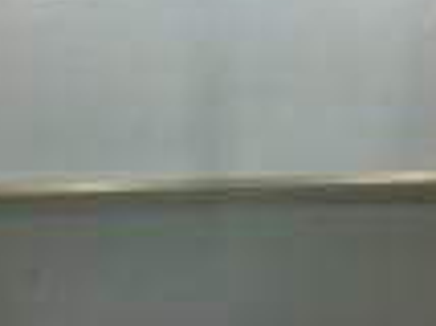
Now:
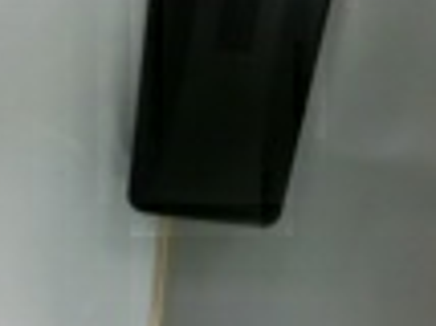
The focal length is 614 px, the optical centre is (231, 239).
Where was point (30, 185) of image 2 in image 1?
out of view
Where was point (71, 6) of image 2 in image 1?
out of view
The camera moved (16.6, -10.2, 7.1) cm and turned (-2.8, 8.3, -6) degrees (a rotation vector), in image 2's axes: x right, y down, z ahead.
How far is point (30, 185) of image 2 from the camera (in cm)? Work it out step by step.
Match in image 1: out of view, so can't triangulate
Depth ~ 21.7 cm
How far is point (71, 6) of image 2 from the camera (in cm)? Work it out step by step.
Match in image 1: out of view, so can't triangulate
Depth ~ 19.7 cm
